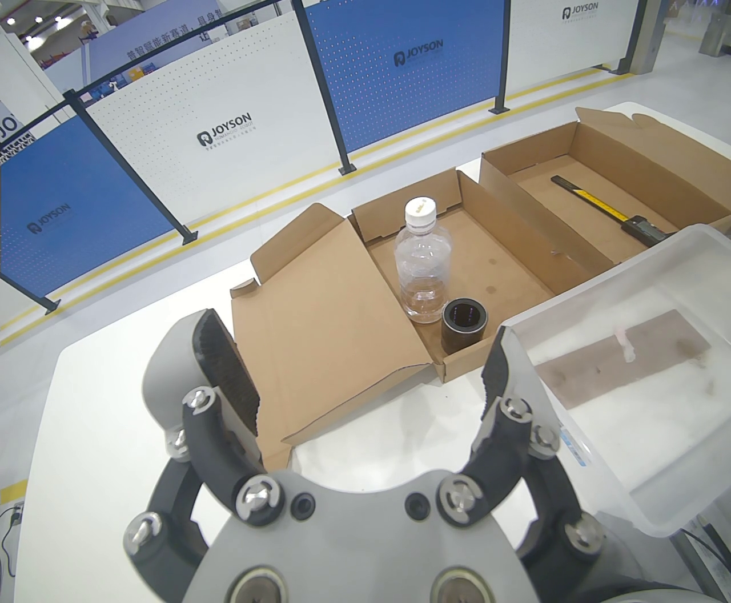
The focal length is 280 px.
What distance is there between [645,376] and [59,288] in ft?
12.10

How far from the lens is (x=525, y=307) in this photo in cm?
37.8

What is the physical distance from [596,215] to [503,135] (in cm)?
212.7

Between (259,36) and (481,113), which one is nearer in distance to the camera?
(259,36)

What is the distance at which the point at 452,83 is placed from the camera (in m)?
2.07

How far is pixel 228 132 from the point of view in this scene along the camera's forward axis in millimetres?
1877

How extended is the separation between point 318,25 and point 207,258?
5.655 feet

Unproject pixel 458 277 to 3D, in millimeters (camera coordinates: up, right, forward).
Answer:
(57, 156, 432)

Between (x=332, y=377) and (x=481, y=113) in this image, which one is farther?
(x=481, y=113)

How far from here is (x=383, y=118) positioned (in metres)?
2.13

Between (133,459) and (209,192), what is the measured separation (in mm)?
2282

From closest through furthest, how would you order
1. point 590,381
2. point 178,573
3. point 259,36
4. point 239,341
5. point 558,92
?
1. point 178,573
2. point 590,381
3. point 239,341
4. point 259,36
5. point 558,92

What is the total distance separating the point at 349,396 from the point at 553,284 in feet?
1.04

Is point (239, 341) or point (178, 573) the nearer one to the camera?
point (178, 573)

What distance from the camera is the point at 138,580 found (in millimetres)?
293

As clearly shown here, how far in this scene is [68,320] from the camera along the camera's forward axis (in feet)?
6.91

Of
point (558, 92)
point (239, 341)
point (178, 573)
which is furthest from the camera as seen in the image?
point (558, 92)

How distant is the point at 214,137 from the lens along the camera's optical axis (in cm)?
187.2

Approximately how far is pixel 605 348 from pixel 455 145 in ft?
7.54

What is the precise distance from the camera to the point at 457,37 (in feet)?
6.01

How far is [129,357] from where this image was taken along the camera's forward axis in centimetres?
51.2

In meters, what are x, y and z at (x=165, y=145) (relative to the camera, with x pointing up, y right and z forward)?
(1.163, -1.351, 1.806)

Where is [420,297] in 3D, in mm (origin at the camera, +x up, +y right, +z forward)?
(20, 77, 350)
